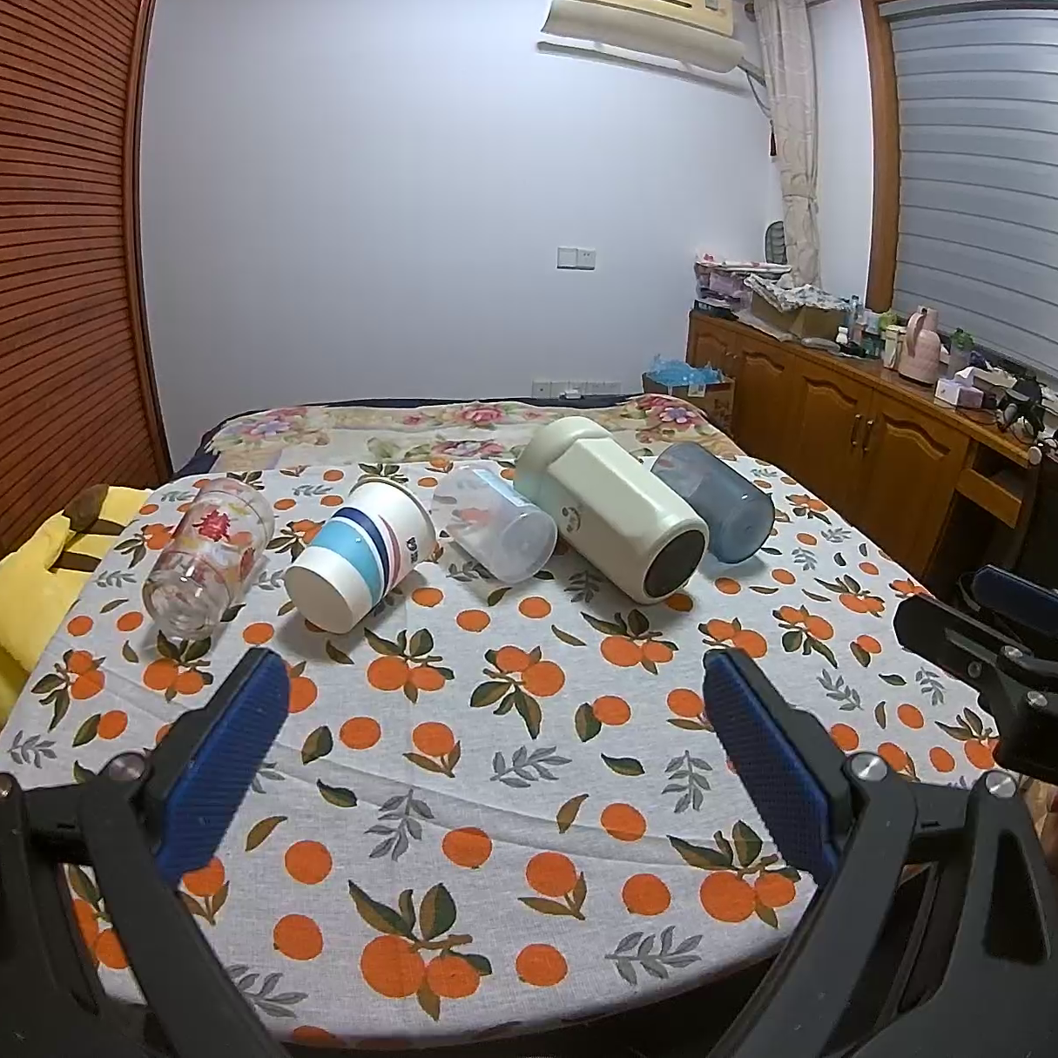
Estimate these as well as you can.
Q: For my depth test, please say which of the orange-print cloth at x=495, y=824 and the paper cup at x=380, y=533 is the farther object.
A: The paper cup.
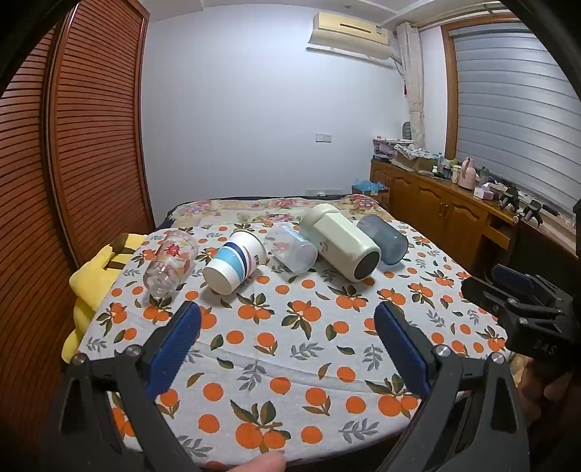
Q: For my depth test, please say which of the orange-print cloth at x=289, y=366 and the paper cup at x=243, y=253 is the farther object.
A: The paper cup.
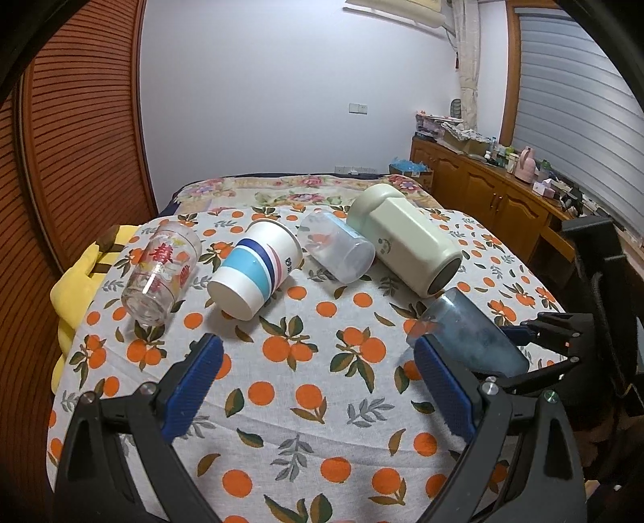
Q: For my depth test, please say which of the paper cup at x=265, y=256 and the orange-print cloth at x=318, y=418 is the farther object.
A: The paper cup.
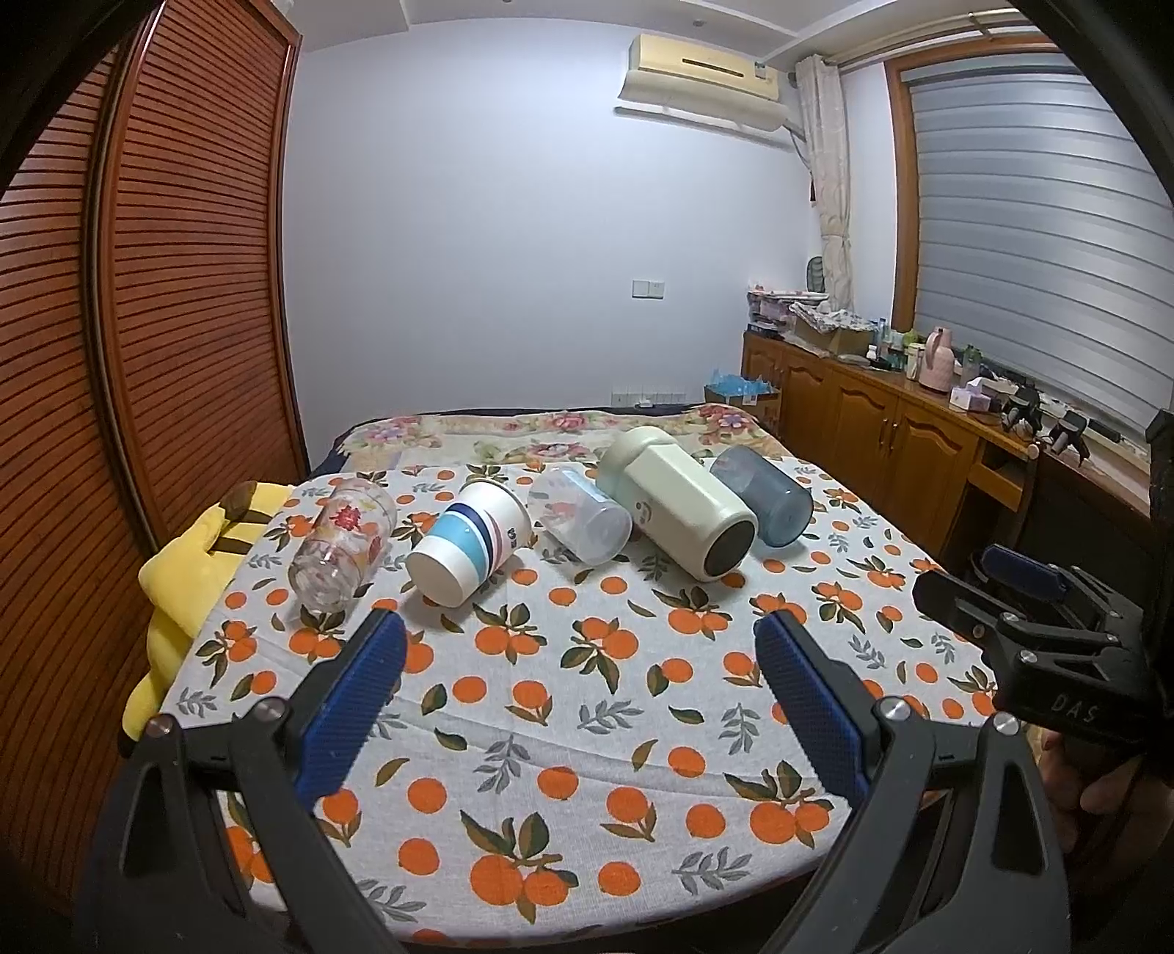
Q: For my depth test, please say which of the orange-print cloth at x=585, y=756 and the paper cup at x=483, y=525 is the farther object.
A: The paper cup.
